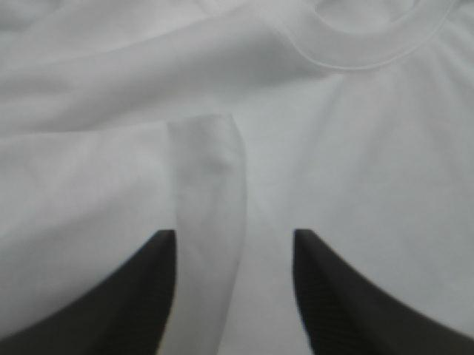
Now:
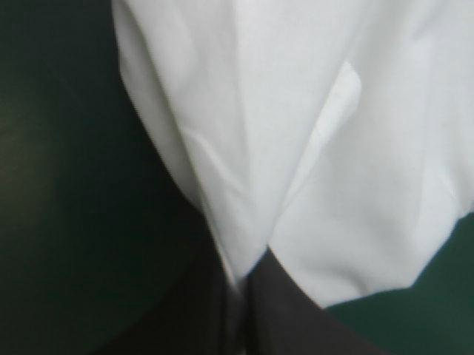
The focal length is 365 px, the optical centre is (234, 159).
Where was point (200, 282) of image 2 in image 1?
on the gripper
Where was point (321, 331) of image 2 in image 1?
on the gripper
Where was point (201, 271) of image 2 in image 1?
on the gripper
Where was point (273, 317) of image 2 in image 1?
on the gripper
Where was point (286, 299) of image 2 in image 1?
on the gripper
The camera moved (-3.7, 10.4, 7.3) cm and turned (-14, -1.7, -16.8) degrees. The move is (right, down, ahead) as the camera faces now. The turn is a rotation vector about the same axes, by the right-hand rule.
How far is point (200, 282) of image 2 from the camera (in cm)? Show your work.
Match in image 1: it moves with the camera, so can't triangulate
Depth by eye: about 8.3 cm
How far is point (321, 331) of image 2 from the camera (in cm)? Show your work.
Match in image 1: it moves with the camera, so can't triangulate
Depth by eye: about 6.5 cm
